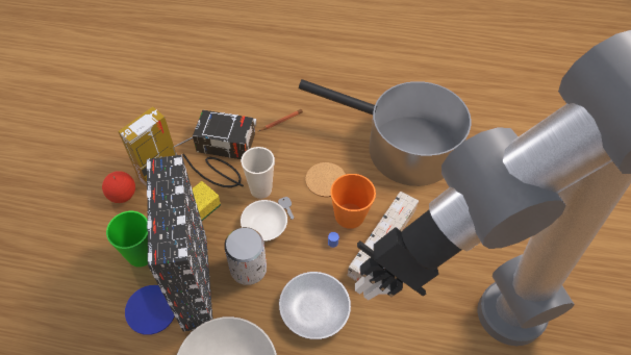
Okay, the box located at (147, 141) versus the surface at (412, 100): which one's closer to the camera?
box located at (147, 141)
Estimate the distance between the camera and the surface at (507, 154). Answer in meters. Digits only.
0.61
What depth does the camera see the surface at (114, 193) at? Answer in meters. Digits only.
1.16
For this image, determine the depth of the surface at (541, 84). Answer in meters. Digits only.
1.42
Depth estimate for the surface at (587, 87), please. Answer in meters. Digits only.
0.55
